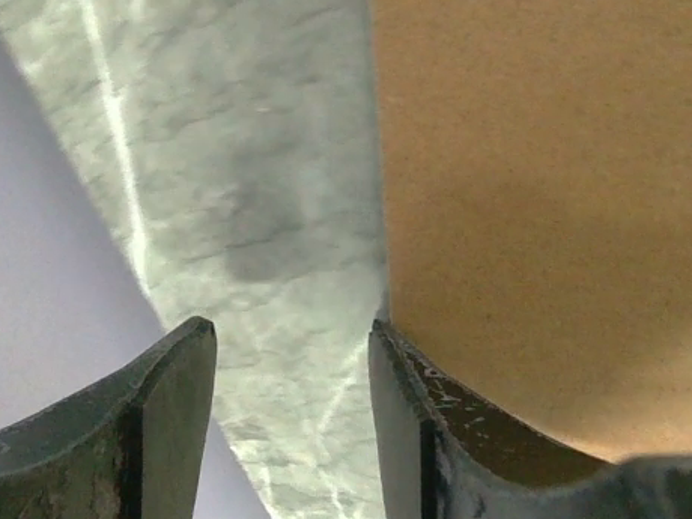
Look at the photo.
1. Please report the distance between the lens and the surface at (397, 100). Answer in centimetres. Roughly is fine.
Around 12 centimetres
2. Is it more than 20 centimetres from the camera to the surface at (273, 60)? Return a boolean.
False
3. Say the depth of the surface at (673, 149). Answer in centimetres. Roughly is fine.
Around 11 centimetres
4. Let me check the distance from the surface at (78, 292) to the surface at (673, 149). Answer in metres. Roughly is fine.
Around 0.15 metres
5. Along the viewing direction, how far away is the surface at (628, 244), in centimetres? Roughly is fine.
Around 12 centimetres
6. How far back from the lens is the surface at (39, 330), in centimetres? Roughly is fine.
Around 18 centimetres
